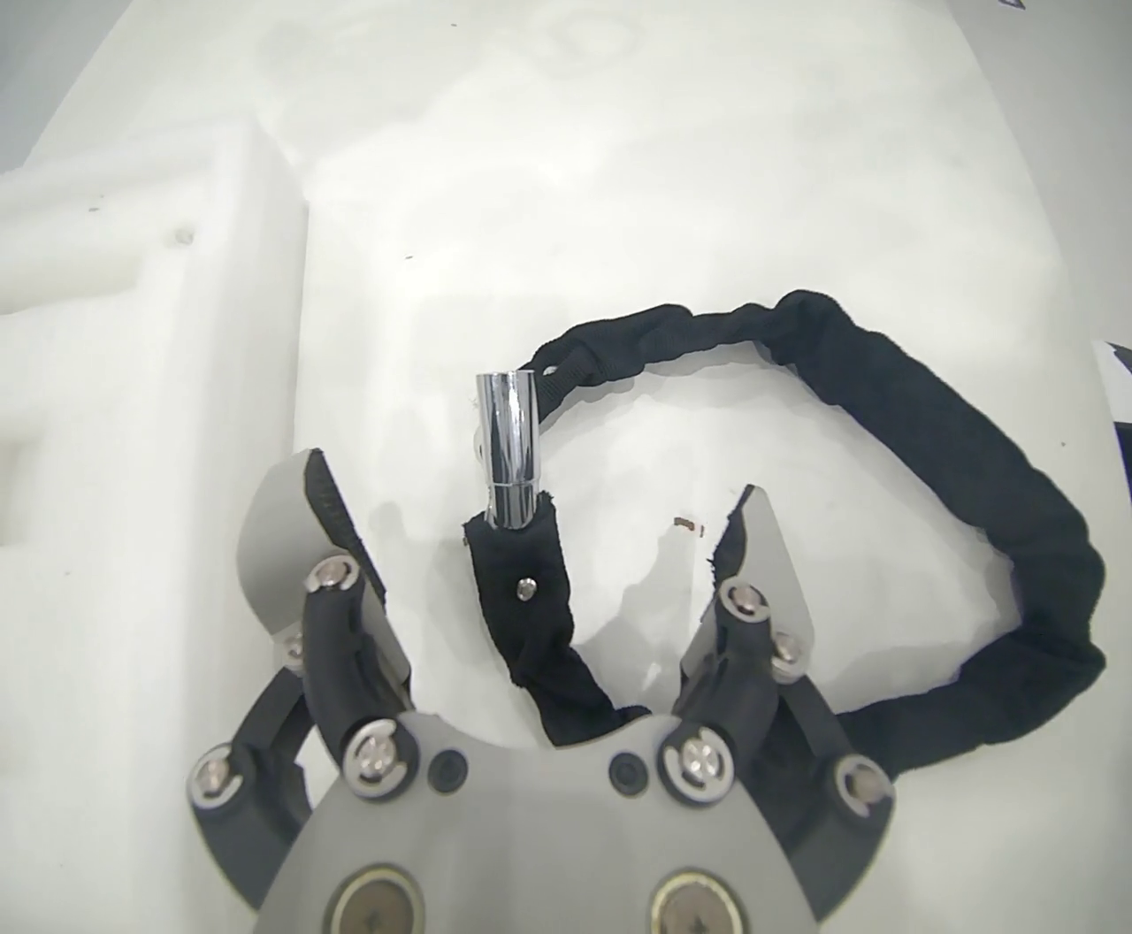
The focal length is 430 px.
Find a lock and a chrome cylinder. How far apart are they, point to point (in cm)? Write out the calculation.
Lock: pixel (975, 460), depth ≈ 14.0 cm
Chrome cylinder: pixel (507, 440), depth ≈ 12.6 cm
Gap in the image plane ≈ 16.3 cm
Depth gap = 14.0 − 12.6 = 1.4 cm
Total distance = √(gap in the image plane² + depth gap²) = √(16.3² + 1.4²) = 16.4 cm
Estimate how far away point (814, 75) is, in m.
0.226
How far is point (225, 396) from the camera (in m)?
0.140
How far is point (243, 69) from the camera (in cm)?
23.2
